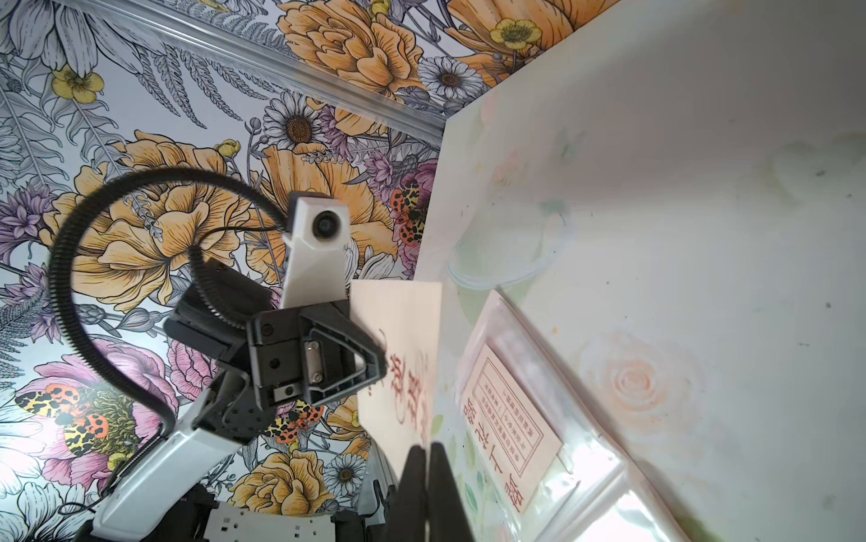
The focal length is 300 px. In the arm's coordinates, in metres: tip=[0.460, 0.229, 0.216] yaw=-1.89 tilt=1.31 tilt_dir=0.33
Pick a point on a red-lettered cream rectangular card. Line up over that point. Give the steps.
Red-lettered cream rectangular card: at (518, 443)
Where the gripper would land: (758, 447)
Offset right in the picture ~ -0.202 m
Offset up in the picture ~ -0.006 m
Picture right, in the arm's axes = (cos(yaw), sin(yaw)) = (cos(-1.89), sin(-1.89)) = (-0.314, -0.949)
Picture up, in the arm's axes = (-sin(yaw), cos(yaw)) = (0.949, -0.314)
Move = offset right * picture right + offset up * picture up = -0.202 * (-0.314, -0.949) + (-0.006) * (0.949, -0.314) = (0.058, 0.194) m
Goal = tip + move = (0.460, 0.229) + (0.058, 0.194) = (0.518, 0.423) m
Length of the move = sqrt(0.058**2 + 0.194**2) = 0.202 m
Lined up before moving (within 0.02 m)? 0.202 >= 0.02, so no
